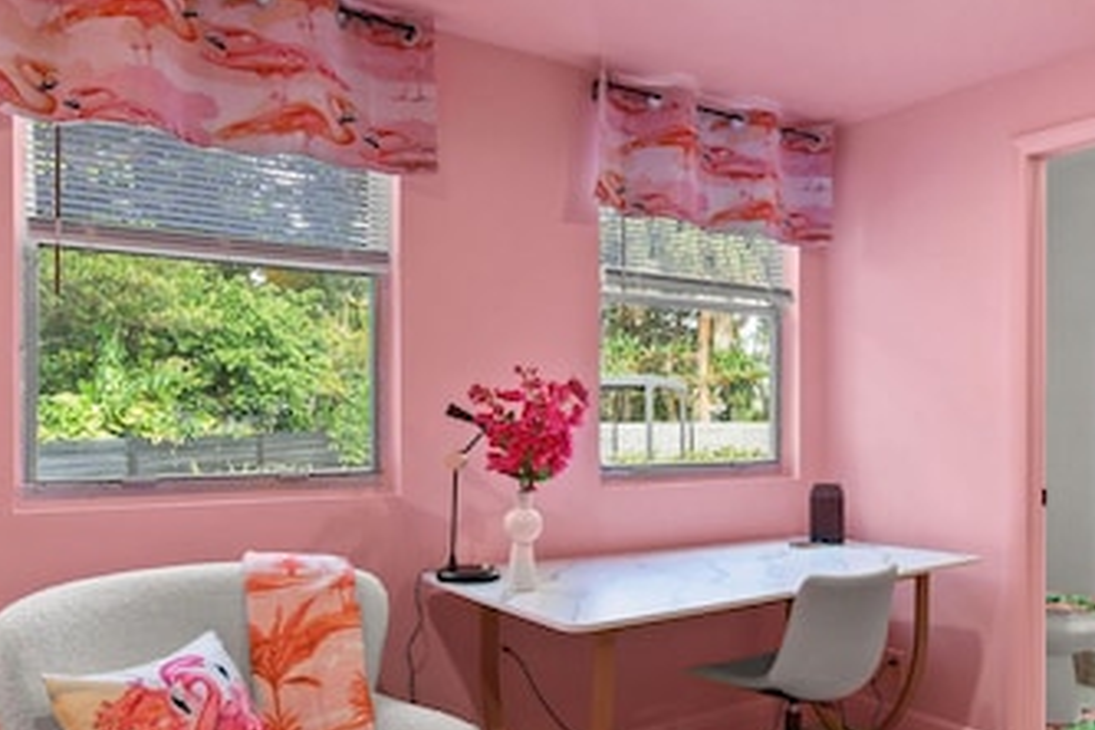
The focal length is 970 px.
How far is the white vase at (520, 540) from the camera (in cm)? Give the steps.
Edges: (523, 488), (521, 593)
Real size ≈ 29.4 cm
Apparent size = √((523 - 521)² + (593 - 488)²) = 105 px
Distance = focal length · real size / apparent size = 970 · 29.4 / 105 = 271.6 cm
